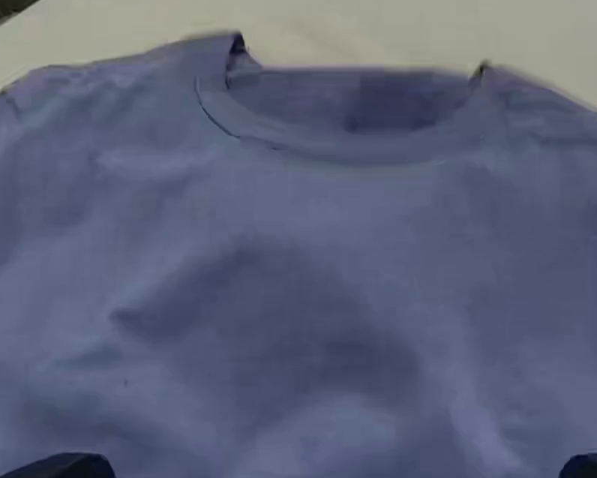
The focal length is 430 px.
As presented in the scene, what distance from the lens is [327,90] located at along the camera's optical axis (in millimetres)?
213

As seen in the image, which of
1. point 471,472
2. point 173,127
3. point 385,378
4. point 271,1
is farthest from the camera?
point 271,1

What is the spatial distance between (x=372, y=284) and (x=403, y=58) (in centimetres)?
18.2

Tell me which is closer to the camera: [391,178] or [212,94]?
[391,178]

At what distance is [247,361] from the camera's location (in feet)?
0.42

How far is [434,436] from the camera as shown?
0.11 m

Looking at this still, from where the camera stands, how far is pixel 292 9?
1.054 ft

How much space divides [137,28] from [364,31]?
19.4 cm

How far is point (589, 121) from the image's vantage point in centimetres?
19.1

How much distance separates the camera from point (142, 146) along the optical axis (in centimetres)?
20.0

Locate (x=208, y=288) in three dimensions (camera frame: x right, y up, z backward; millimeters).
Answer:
(-33, -18, -152)

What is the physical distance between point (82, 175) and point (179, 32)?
183 millimetres

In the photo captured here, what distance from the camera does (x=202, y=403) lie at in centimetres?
12.2

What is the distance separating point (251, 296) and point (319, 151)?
2.74 inches

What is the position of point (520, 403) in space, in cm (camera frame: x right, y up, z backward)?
(6.6, -4.9, -11.0)

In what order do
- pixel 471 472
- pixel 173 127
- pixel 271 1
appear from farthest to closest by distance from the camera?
pixel 271 1, pixel 173 127, pixel 471 472

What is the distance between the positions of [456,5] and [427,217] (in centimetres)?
27.3

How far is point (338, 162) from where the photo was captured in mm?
175

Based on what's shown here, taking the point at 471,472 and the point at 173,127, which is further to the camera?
the point at 173,127

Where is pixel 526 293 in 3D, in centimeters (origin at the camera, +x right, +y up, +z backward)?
(7.8, -1.8, -13.2)

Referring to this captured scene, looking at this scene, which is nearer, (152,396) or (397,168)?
(152,396)

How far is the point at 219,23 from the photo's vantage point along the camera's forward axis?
0.31 m

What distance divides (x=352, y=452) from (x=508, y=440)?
45mm
